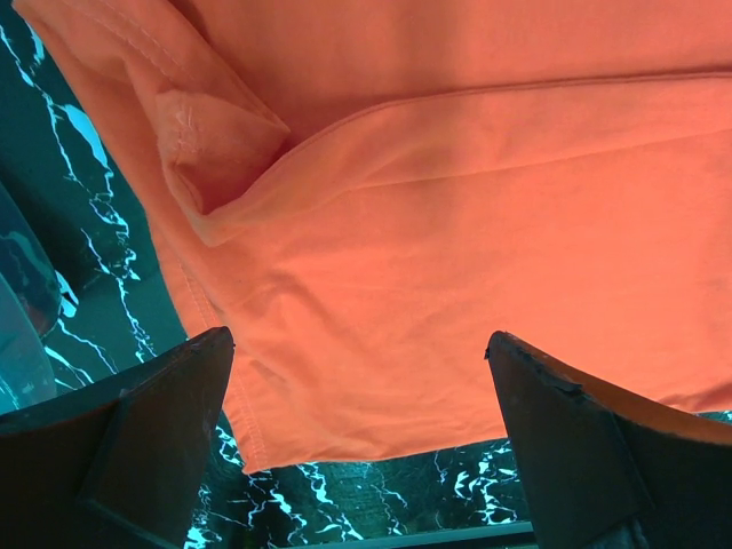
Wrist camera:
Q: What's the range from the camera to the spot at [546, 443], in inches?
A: Around 4.0 inches.
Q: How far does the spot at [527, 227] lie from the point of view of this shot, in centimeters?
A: Roughly 21.1 centimeters from the viewpoint.
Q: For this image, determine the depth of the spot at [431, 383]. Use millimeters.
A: Its depth is about 270 millimeters.
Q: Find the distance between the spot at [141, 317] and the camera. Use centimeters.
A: It's about 23.8 centimeters away.
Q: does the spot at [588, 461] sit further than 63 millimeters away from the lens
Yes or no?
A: Yes
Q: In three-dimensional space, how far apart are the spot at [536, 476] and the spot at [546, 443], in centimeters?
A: 1.2 centimeters or so.
